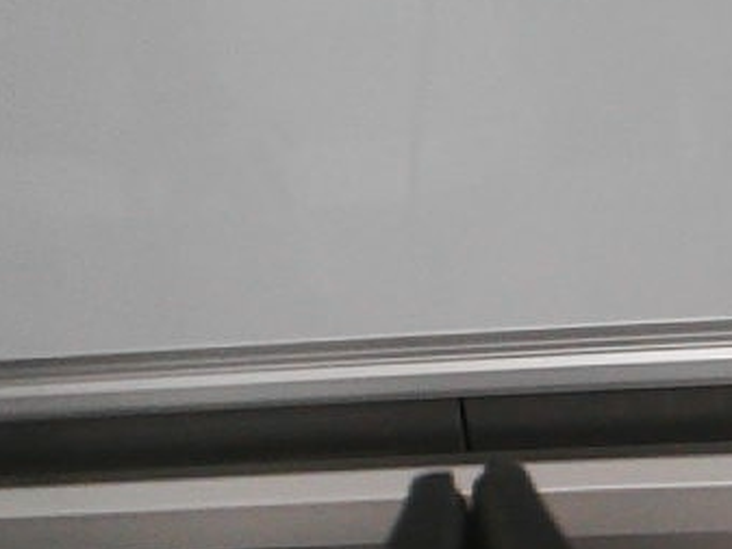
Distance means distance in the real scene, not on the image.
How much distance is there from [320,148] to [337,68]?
23mm

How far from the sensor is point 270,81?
27.4cm

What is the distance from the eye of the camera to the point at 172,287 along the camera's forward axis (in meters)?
0.309

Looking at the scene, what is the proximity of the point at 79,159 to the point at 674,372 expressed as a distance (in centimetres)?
17.1

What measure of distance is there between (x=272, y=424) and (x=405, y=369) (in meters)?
0.057

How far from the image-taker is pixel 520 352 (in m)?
0.299

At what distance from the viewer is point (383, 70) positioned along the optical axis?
0.268 m

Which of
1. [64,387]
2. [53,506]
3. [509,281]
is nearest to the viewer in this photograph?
[509,281]

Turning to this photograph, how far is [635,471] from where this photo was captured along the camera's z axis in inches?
12.35

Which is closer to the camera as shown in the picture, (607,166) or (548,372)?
(607,166)

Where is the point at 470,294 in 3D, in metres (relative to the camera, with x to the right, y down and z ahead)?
(0.029, 0.005, 0.295)

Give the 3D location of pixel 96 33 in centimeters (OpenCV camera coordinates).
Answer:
(-6.7, -6.0, 27.5)

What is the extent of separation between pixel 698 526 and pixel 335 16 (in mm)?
181

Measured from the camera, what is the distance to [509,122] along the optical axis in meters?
0.269

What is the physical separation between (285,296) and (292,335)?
0.013 m

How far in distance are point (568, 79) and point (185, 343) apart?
0.447 feet

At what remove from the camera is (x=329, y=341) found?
0.307m

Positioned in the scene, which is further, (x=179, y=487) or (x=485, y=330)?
(x=179, y=487)

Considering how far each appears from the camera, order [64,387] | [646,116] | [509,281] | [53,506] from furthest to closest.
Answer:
1. [53,506]
2. [64,387]
3. [509,281]
4. [646,116]

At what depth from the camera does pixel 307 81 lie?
27.2 centimetres

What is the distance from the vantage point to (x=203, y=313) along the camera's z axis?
312 millimetres

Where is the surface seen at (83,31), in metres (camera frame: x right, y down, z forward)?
(-0.070, -0.061, 0.275)

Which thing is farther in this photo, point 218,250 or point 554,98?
point 218,250
